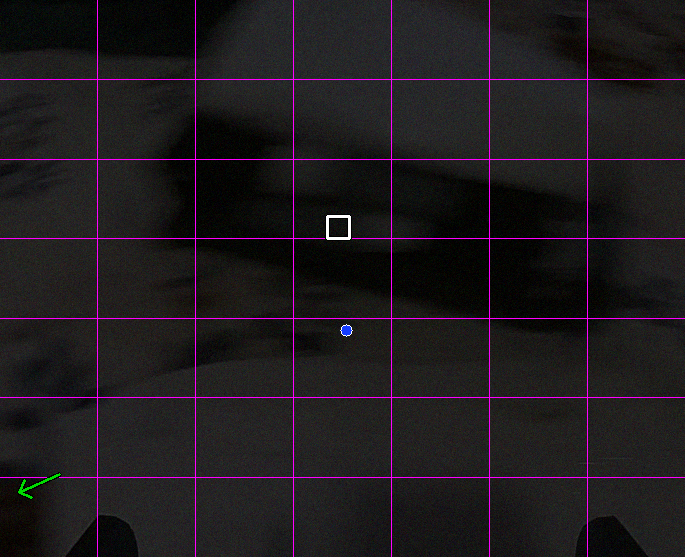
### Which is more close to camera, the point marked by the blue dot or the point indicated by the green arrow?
point indicated by the green arrow

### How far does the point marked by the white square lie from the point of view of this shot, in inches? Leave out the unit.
11.1

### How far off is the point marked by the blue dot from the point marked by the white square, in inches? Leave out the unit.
2.2

